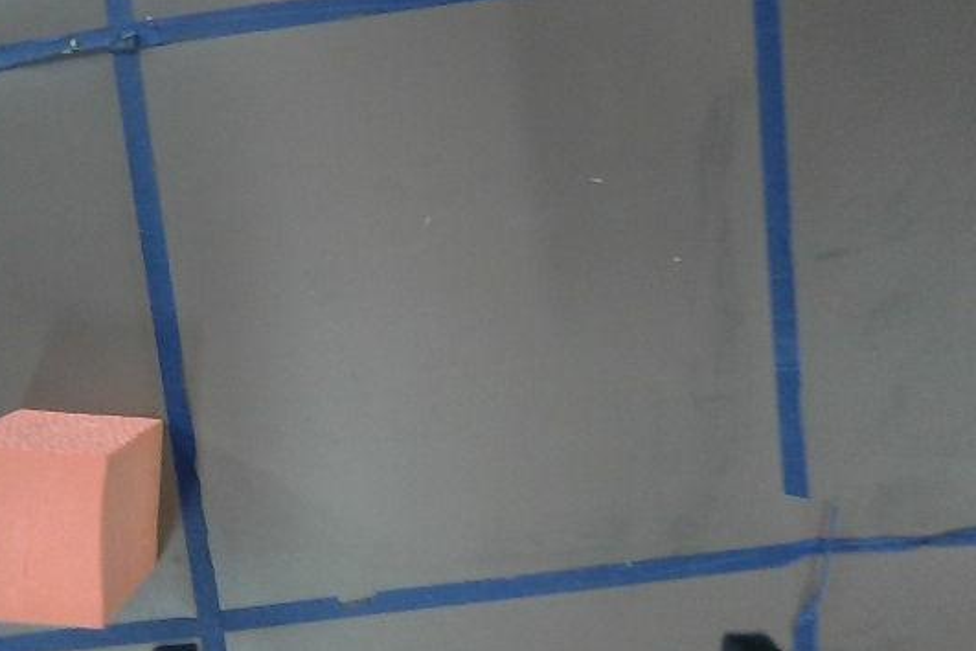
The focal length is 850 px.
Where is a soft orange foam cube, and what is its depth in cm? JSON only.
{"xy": [50, 493], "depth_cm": 28.5}
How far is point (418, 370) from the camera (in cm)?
33.8
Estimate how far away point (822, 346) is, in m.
0.33
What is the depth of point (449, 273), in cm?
33.2
